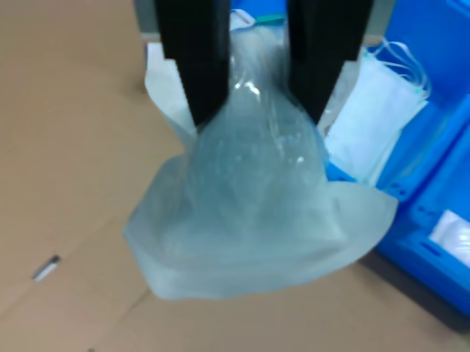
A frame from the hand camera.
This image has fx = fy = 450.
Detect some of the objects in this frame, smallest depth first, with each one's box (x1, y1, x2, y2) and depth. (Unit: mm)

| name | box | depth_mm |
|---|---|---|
| blue plastic bin | [232, 0, 470, 321] | 392 |
| white plastic packet | [430, 210, 470, 267] | 486 |
| white face mask | [325, 41, 430, 186] | 543 |

